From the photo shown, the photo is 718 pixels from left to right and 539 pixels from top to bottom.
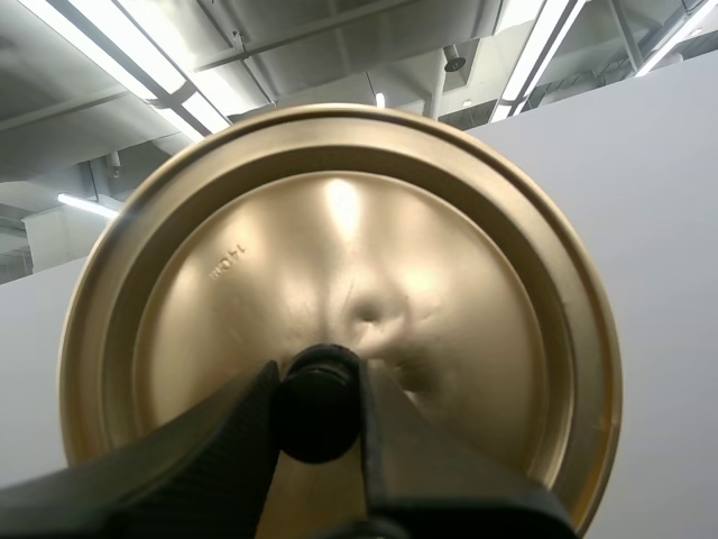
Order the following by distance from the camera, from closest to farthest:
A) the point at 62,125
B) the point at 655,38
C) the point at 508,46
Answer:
the point at 62,125 → the point at 508,46 → the point at 655,38

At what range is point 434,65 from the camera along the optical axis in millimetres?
2605

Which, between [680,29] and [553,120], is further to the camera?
[680,29]

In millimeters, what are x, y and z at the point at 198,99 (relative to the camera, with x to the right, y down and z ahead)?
(-784, -785, 2012)

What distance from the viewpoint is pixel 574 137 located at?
0.368 m

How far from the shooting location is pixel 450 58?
254.1cm

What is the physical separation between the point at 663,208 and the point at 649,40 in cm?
383.8

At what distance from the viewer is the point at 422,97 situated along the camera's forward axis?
9.577 feet

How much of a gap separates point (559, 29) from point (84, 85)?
2.299 m

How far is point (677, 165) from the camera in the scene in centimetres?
35.2

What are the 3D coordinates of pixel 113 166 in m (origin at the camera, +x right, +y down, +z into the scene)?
(-1.944, -0.782, 3.325)

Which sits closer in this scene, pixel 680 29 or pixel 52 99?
pixel 52 99

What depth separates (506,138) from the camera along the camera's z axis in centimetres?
37.8

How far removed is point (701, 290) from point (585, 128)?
0.160m

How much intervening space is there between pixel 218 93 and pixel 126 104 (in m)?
0.476

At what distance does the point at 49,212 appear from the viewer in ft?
11.993

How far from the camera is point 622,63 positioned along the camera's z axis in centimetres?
361.3

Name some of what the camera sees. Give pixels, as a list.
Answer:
- gold lid [338,236]
